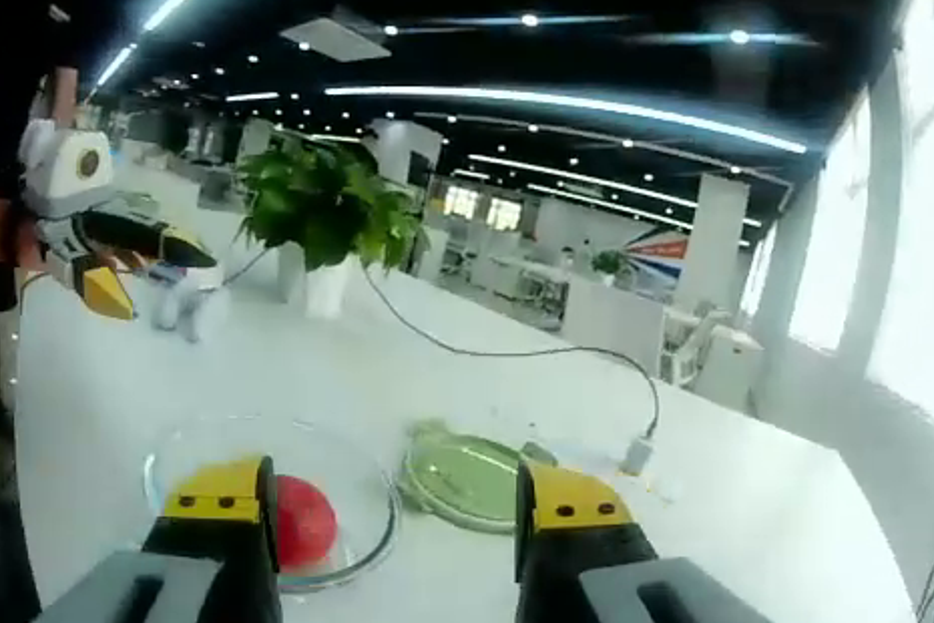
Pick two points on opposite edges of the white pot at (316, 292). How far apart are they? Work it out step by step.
Real size ≈ 13.4 cm
Opposite edges: (277, 273), (343, 291)
Apparent size = √((343 - 277)² + (291 - 273)²) = 68 px
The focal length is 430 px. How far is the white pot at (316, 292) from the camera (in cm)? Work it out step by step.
Distance = focal length · real size / apparent size = 430 · 13.4 / 68 = 84.7 cm
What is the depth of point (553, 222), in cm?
505.7
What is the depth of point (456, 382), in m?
0.659
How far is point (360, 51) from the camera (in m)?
4.026
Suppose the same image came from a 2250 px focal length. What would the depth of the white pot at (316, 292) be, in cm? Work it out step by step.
Distance = focal length · real size / apparent size = 2250 · 13.4 / 68 = 443.4 cm
